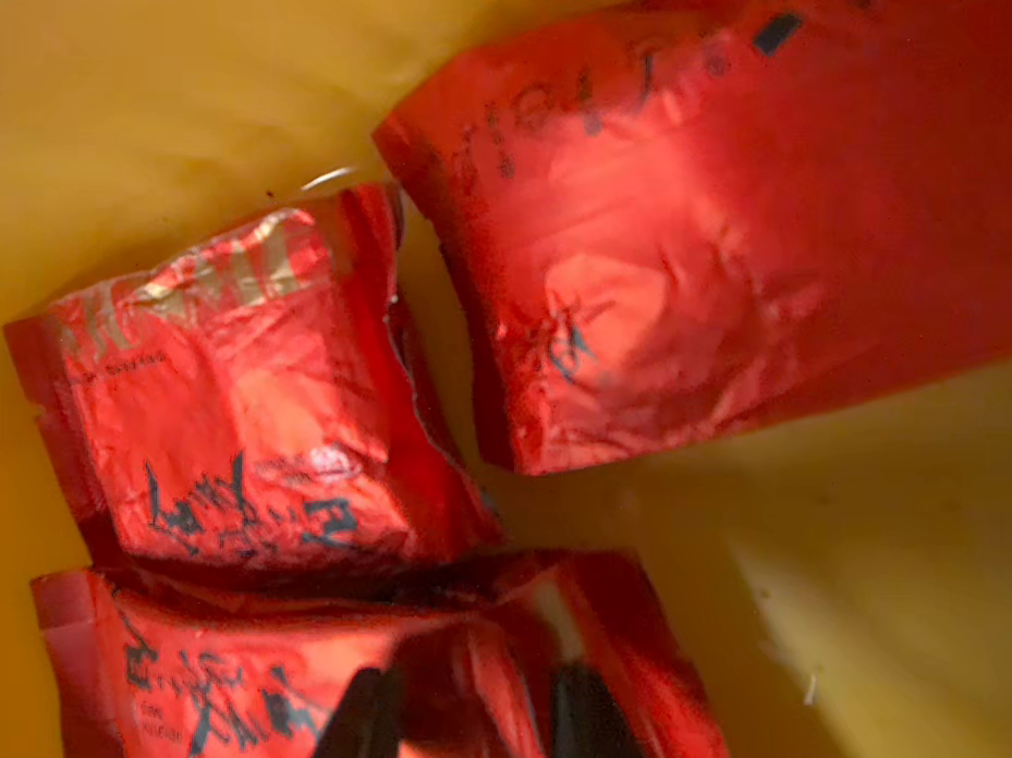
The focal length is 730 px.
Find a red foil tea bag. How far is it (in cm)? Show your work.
Position in the image: (226, 384)
Endpoints: (195, 247), (296, 577)
Apparent span = sqrt((296 - 195)^2 + (577 - 247)^2) = 345 px
Actual span ≈ 4.7 cm
Distance from the camera = focal length * actual span / apparent span = 730 * 4.7 / 345 = 9.9 cm
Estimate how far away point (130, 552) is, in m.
0.125
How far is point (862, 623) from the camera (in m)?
0.105
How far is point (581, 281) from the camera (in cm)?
8.7
